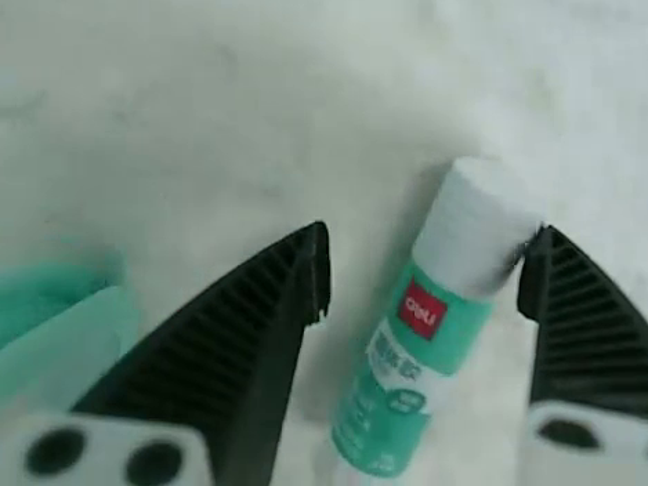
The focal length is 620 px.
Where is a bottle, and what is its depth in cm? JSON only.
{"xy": [478, 227], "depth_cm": 13.0}
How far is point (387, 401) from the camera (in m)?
0.14
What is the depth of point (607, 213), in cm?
14.5
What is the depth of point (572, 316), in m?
0.11
